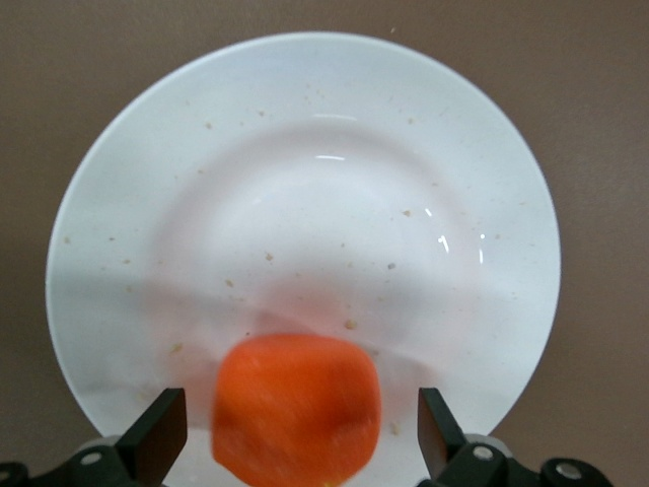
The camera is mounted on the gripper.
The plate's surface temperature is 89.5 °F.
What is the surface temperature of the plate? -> 89.5 °F
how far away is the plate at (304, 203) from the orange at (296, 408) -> 3.4 inches
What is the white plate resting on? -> The white plate is resting on a plain brown surface.
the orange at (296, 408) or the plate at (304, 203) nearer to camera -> the orange
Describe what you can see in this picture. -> A rounded orange object is between the open black jaws of a gripper, over a white plate scattered with crumbs on a brown surface.
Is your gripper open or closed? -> Your gripper is open, with its two jaws apart.
